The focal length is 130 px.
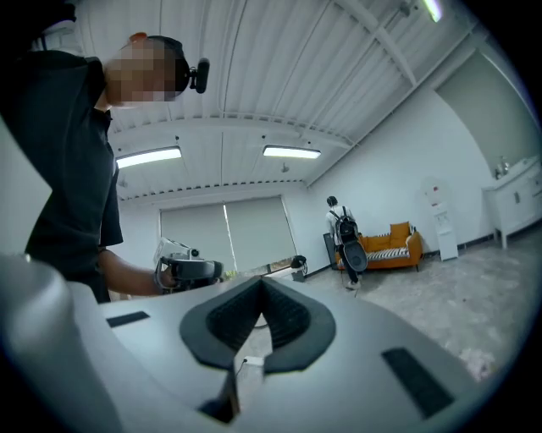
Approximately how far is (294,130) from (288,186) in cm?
215.0

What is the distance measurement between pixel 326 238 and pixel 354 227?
157.8 centimetres

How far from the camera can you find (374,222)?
2.37 m

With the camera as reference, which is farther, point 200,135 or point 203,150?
point 203,150

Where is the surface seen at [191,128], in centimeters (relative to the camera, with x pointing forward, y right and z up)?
(139.7, -100.7, 118.3)

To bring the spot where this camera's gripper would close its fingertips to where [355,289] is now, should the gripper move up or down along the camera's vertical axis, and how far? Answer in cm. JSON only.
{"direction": "down", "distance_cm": 121.3}

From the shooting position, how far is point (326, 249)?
3781 millimetres

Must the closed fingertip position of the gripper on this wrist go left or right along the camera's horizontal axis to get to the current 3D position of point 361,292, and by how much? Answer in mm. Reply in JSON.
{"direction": "right", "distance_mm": 1517}

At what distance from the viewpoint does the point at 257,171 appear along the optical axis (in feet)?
10.14

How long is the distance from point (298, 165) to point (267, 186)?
1.09 m

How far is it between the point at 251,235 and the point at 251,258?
0.61m

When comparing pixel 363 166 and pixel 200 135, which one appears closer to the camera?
pixel 200 135

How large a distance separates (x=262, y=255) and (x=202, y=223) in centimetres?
177.3

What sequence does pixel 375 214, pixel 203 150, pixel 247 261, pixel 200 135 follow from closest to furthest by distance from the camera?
pixel 200 135, pixel 203 150, pixel 375 214, pixel 247 261

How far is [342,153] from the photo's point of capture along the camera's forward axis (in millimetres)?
2689

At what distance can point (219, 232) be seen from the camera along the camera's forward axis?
3.19m

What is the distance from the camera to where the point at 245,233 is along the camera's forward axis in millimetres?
3376

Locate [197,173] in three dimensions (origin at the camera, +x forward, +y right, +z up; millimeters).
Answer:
(2537, -1493, 923)

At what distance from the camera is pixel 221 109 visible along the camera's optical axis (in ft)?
4.55

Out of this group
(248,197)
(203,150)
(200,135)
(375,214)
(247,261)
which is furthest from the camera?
(248,197)

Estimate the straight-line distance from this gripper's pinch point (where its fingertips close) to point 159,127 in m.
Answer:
2.18

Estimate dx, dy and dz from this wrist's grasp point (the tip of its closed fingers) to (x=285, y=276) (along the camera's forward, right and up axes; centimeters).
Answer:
(308.3, 53.1, -155.0)

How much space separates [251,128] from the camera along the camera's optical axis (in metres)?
1.68

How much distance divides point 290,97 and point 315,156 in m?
1.26

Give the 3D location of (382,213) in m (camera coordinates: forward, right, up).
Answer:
(2.189, 2.492, 0.050)

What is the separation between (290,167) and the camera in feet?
10.61

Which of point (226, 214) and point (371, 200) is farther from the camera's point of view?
point (226, 214)
